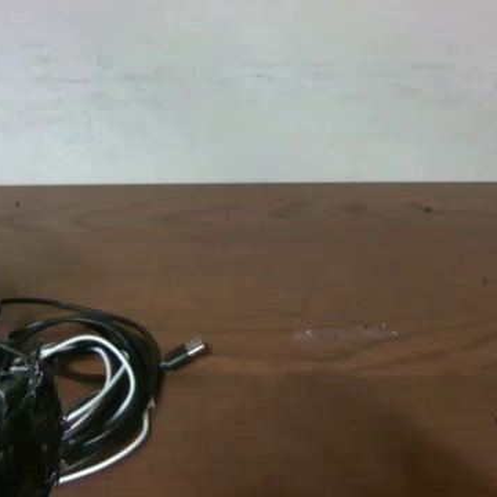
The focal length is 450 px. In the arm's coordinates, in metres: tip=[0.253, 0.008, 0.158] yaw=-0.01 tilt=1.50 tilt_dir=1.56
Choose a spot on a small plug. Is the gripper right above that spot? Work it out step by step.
Small plug: pixel (185, 352)
Where the gripper would land: below the picture
Error right in the picture ≈ -0.071 m
Error up in the picture ≈ 0.183 m
Picture right, in the arm's axes = (cos(yaw), sin(yaw)) = (cos(-0.01), sin(-0.01)) = (1.000, -0.010)
Picture up, in the arm's axes = (-sin(yaw), cos(yaw)) = (0.010, 1.000)
Move = error right * picture right + error up * picture up = -0.071 * (1.000, -0.010) + 0.183 * (0.010, 1.000) = (-0.069, 0.184) m
Target = tip + move = (0.253, 0.008) + (-0.069, 0.184) = (0.184, 0.192) m
Distance to move = sqrt((-0.069)^2 + 0.184^2) = 0.197 m
Lined up (within 0.02 m)? 0.197 >= 0.02, so no
